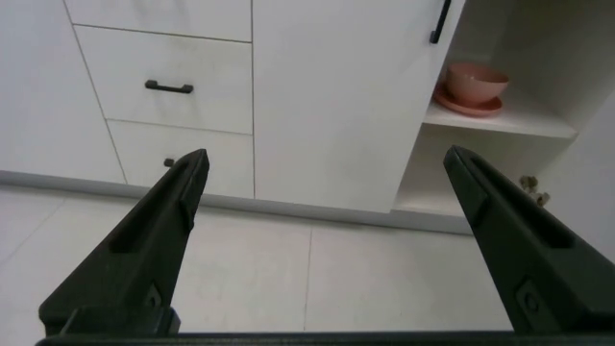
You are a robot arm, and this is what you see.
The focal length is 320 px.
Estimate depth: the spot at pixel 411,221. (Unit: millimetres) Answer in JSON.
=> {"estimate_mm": 971}
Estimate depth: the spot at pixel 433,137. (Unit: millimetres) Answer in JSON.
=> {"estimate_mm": 1124}
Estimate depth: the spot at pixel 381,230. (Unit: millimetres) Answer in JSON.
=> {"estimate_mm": 961}
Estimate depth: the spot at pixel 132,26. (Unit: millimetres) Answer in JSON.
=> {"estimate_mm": 627}
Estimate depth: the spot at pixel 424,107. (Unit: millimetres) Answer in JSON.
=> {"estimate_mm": 684}
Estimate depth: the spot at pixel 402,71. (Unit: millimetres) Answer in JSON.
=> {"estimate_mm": 640}
